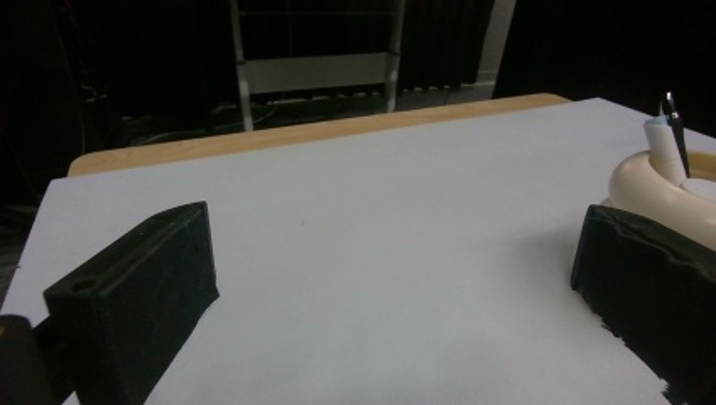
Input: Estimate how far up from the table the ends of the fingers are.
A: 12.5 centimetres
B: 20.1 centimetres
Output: A
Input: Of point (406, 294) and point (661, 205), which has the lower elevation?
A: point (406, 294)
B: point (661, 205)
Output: A
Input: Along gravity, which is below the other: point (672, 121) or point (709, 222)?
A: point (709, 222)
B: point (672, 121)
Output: A
